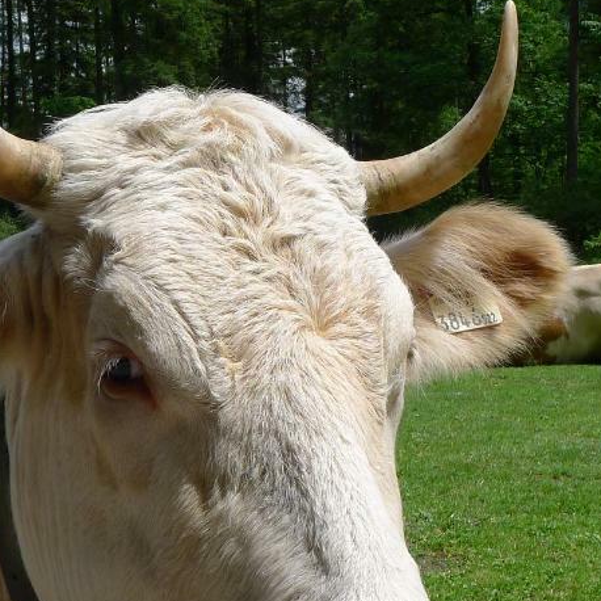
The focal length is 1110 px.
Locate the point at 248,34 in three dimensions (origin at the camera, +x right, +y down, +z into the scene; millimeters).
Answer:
(-2063, -10313, 44115)

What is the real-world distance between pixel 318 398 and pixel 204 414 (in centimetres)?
19

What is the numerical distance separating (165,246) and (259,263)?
0.18 metres

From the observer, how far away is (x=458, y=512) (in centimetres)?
767

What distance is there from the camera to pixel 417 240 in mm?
2916

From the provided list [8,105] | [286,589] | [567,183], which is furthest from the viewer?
[8,105]

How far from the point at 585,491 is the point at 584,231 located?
2401cm

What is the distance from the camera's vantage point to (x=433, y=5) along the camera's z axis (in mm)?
38809

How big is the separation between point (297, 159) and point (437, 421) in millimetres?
9652

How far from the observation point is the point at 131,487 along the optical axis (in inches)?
78.1

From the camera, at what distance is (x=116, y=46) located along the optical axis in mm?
38644

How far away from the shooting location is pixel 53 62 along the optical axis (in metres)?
41.6

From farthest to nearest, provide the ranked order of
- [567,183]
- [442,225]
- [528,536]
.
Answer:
1. [567,183]
2. [528,536]
3. [442,225]

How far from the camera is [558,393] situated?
1406 cm

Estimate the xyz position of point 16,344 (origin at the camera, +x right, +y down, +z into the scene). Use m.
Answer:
(-0.62, 0.09, 2.37)

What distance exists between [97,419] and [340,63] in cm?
3679

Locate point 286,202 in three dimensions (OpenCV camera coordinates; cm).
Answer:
(-3, -19, 222)

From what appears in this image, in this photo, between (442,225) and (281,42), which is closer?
(442,225)

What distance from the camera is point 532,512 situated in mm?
7729

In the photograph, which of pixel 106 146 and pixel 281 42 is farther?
pixel 281 42

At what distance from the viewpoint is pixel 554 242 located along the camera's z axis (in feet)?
10.2

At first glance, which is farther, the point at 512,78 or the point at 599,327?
the point at 599,327

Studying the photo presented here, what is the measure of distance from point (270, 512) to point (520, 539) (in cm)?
552
